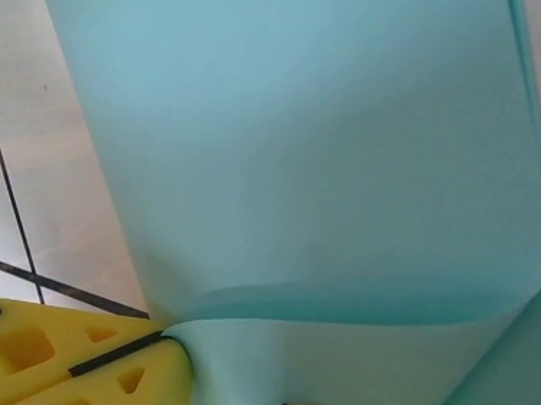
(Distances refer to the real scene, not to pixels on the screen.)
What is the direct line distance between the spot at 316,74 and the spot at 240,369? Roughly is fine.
59 millimeters
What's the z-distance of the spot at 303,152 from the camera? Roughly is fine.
85 millimeters
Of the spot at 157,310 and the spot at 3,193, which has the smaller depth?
the spot at 157,310
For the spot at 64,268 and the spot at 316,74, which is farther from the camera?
the spot at 64,268
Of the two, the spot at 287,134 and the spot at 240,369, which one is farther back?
the spot at 240,369
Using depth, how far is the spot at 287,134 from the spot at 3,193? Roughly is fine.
133 millimeters
